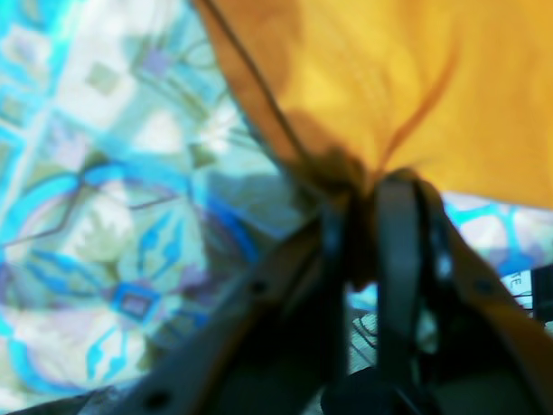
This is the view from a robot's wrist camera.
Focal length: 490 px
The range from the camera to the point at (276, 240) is 15.9 centimeters.
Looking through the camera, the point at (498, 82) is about 12.9 centimeters away.
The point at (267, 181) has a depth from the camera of 15.6 centimeters.
